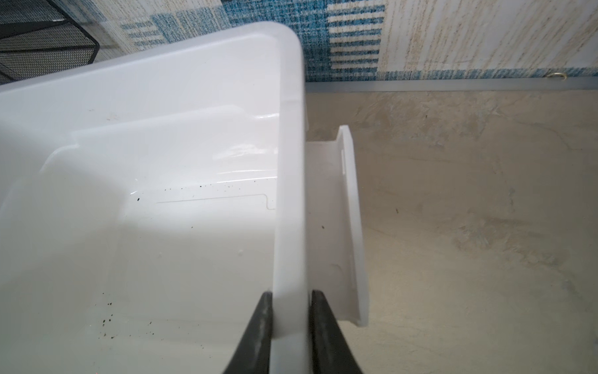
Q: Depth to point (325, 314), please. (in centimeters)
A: 8.0cm.
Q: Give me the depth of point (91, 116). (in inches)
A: 8.2in.
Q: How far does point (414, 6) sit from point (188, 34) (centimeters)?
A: 32.1cm.
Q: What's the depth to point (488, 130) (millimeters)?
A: 268mm.
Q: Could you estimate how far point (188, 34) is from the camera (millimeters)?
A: 340mm.
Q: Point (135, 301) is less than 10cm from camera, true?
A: No.
